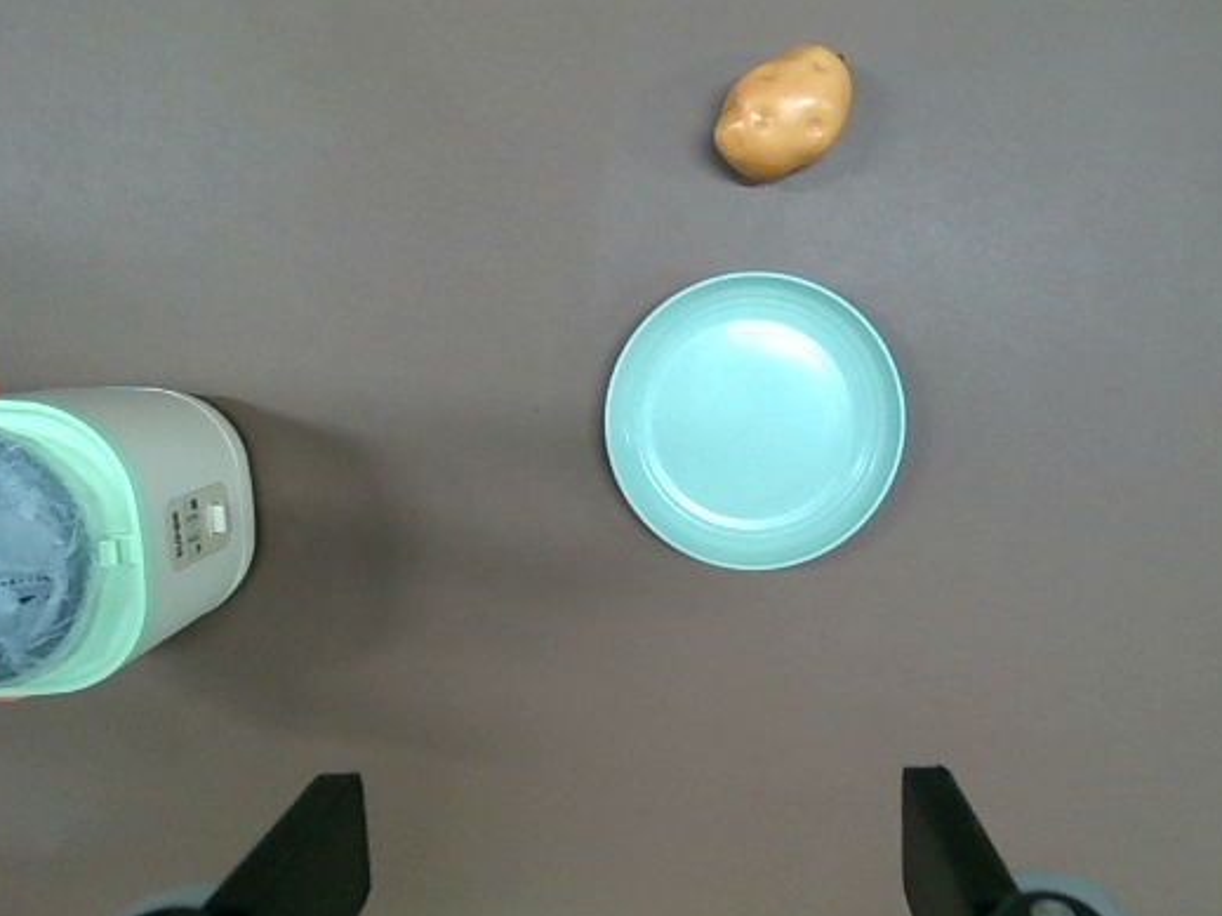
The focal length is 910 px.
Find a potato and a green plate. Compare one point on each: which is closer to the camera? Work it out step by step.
Potato: pixel (787, 107), depth ~ 54.5 cm
Green plate: pixel (754, 399), depth ~ 61.5 cm
Comparison: 54.5 < 61.5
Closer: potato
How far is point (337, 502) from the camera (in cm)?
63.8
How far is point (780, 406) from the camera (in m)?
0.615
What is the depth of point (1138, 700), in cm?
64.9
